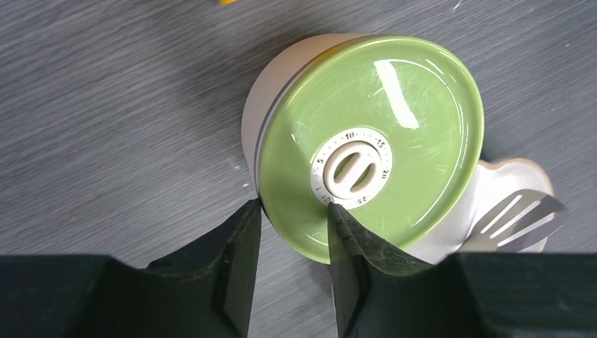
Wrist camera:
ok so point (261,293) and point (458,28), which one is further away from the camera in this shot
Answer in a sentence.
=> Point (261,293) is further.
Compared with point (184,257), is point (555,143) farther from the camera? Reply YES or NO.
=> YES
Next: depth of point (329,298) minus depth of point (427,121). No need to be exact. Tell me briefly.
=> Approximately 138 mm.
How far into the scene is point (540,182), counting from the camera? No need to be exact. Answer in a sentence.
=> Its depth is about 241 mm.
